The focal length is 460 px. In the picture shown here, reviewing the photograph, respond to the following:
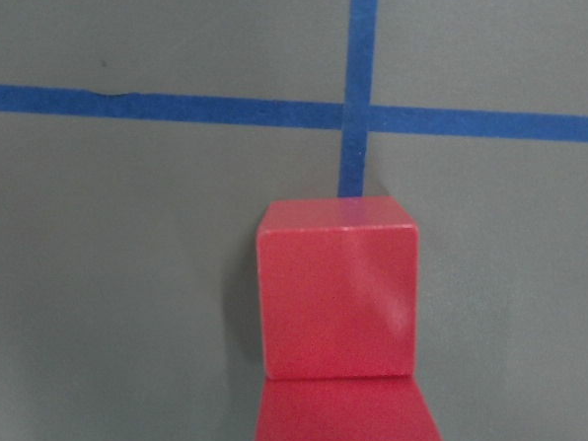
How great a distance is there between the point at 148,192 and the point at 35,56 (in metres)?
0.065

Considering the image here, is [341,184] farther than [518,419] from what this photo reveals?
No

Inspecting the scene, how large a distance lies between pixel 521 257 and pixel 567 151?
0.046 m

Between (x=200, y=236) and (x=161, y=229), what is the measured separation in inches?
0.64

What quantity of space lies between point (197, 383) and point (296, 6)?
162 millimetres

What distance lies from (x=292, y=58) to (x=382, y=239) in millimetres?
81

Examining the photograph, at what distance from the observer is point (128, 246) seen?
0.190m

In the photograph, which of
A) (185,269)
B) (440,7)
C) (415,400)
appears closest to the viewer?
(415,400)

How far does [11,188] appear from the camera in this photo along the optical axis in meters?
0.186

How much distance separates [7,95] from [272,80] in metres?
0.103

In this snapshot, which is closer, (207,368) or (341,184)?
(341,184)

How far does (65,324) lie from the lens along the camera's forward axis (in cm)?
19.9

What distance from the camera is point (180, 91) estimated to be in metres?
0.176

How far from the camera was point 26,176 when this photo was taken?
0.185m

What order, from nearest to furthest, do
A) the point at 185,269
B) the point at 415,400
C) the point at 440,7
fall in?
the point at 415,400
the point at 440,7
the point at 185,269

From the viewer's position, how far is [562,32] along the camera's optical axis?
0.168 metres

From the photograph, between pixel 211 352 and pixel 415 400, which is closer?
pixel 415 400

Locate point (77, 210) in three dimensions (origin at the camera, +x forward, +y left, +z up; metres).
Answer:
(0.187, 0.088, 0.004)

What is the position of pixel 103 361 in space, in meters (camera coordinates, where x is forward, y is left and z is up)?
(0.203, 0.085, -0.063)

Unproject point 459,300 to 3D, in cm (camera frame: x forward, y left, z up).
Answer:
(19.3, -7.1, -3.4)

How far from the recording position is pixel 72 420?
0.690 feet

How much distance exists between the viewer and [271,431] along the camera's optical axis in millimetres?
119

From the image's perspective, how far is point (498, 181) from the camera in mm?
181
